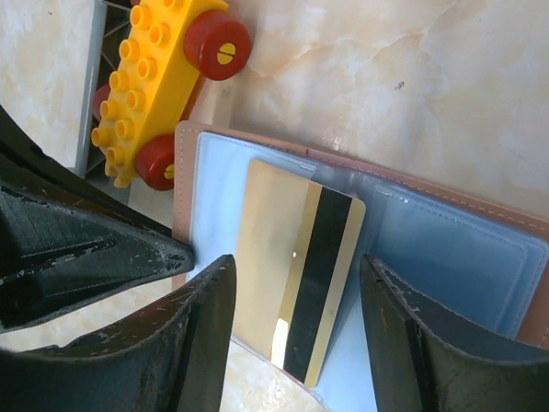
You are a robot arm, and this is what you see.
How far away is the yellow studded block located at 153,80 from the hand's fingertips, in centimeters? 10.4
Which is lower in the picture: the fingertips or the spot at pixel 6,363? the spot at pixel 6,363
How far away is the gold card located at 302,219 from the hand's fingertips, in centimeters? 1.6
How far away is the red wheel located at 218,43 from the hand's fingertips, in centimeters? 9.5
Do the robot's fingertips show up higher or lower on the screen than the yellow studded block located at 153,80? lower
